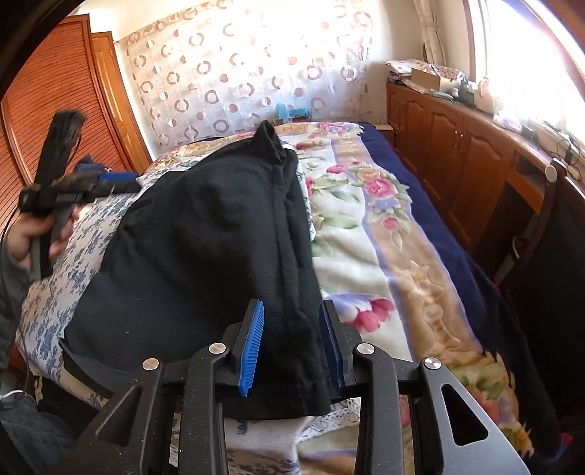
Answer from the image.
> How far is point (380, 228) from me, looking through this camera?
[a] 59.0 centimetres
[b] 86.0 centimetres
a
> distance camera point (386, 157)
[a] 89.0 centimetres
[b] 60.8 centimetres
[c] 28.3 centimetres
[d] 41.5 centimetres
a
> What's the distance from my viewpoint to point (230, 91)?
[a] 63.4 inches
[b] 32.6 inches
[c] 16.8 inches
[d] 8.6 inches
a
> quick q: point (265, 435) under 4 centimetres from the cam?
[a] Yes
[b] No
b
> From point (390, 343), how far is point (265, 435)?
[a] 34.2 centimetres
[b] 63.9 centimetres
a
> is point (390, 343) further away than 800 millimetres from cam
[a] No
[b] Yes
a
